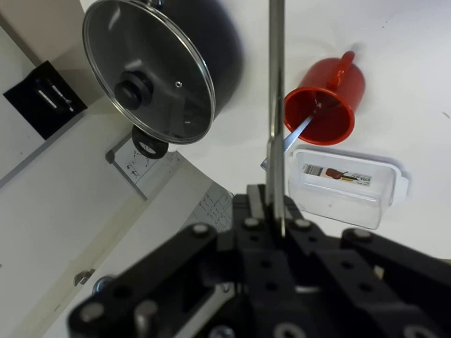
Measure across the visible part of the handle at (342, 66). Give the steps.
Actual span ≈ 5.2 cm
Opposite edges: (330, 90), (351, 51)
Span in the image = sqrt((351 - 330)^2 + (90 - 51)^2) = 44 px
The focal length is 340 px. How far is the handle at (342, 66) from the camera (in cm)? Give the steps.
Depth = focal length * actual span / span in the image = 340 * 5.2 / 44 = 40.2 cm
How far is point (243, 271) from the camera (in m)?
0.101
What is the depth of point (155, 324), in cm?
8.4
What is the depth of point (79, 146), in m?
1.323
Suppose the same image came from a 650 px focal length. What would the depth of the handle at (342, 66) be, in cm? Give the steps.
Depth = focal length * actual span / span in the image = 650 * 5.2 / 44 = 76.8 cm
